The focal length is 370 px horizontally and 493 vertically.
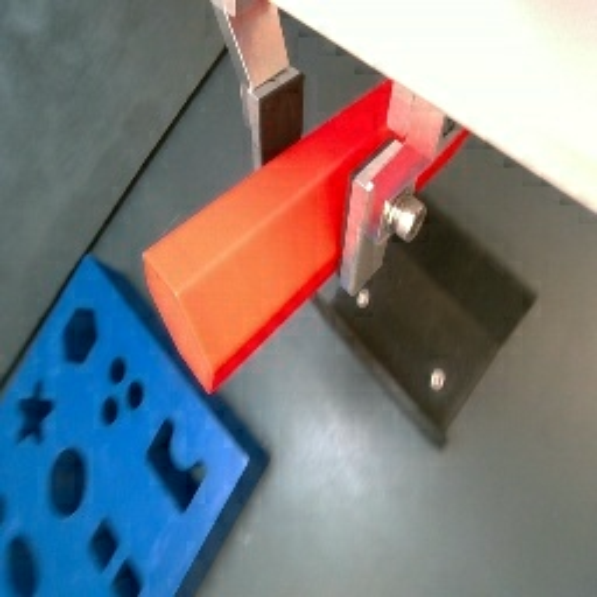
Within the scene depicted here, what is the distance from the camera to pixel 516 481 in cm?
26.0

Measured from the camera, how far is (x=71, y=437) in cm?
32.1

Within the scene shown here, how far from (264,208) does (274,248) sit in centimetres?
1.0

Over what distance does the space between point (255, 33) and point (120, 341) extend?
0.262 metres

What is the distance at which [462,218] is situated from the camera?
307 millimetres

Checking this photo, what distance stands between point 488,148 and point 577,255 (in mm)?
94

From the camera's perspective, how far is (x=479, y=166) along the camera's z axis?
311 mm

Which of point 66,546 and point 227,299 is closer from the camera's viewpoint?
point 227,299

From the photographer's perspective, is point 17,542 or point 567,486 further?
point 17,542

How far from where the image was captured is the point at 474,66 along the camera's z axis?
65mm

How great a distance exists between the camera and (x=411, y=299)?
0.299m

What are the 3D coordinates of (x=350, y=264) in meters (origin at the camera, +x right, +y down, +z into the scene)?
(0.021, -0.010, 0.132)

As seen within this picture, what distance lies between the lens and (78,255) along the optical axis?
0.416m

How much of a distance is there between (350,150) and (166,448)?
25.9 cm

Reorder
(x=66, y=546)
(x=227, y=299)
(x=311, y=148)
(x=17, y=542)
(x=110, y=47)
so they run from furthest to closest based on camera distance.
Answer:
(x=110, y=47) > (x=17, y=542) > (x=66, y=546) > (x=311, y=148) > (x=227, y=299)

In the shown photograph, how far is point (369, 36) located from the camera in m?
0.079

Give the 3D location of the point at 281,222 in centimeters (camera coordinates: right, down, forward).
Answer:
(-0.4, -2.0, 12.3)

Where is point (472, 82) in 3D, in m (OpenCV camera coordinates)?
(0.033, -0.030, 0.066)

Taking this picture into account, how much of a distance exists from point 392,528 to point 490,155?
24.5cm

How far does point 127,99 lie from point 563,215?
0.424 meters

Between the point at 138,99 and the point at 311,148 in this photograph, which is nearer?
the point at 311,148

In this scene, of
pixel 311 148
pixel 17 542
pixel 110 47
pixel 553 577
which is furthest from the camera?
pixel 110 47

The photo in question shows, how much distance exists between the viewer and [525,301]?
25.1 centimetres
